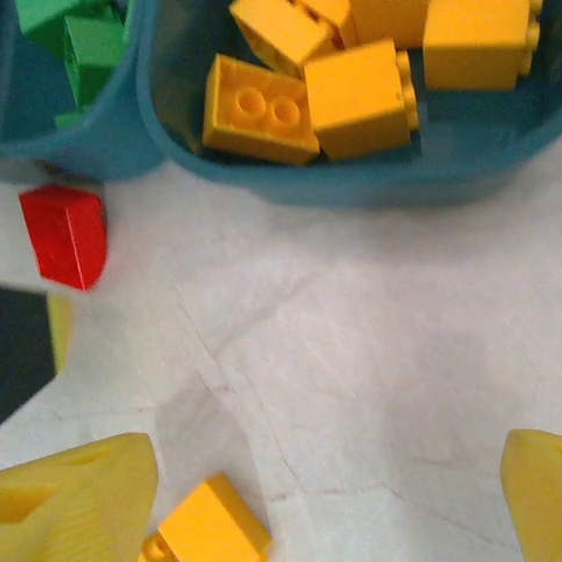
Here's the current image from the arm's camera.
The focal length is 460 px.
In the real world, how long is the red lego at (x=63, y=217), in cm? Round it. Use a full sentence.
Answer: The length of the red lego at (x=63, y=217) is about 5 centimeters.
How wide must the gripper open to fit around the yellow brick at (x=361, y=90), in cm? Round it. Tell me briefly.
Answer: The yellow brick at (x=361, y=90) is approximately 4 centimeters in width.
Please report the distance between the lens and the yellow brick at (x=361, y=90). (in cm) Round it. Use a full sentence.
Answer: The distance from the camera to the yellow brick at (x=361, y=90) is 18 centimeters.
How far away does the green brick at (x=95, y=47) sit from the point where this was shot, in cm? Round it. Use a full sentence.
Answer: In this image, the depth of the green brick at (x=95, y=47) is roughly 23 centimeters.
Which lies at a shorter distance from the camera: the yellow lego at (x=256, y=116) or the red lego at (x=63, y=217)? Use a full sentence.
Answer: Of the yellow lego at (x=256, y=116) and the red lego at (x=63, y=217), the shallower in depth is the yellow lego.
